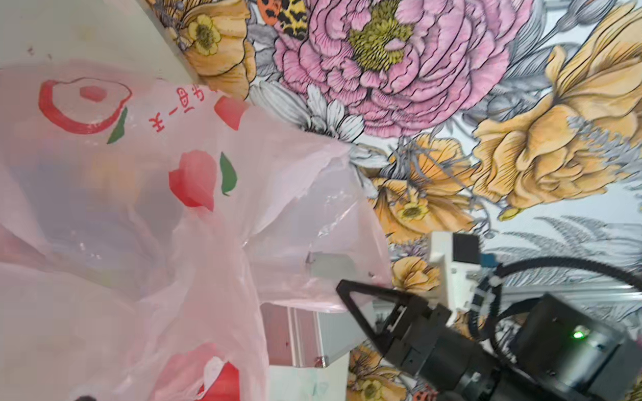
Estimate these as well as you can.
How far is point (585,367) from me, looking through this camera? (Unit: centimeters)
29.7 centimeters.

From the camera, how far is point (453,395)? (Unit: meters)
0.090 meters.

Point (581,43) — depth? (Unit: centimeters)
54.1 centimeters.

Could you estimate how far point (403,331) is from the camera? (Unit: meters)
0.348 meters.

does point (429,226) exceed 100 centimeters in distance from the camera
Nope.

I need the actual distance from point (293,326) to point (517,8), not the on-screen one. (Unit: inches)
20.4 inches.

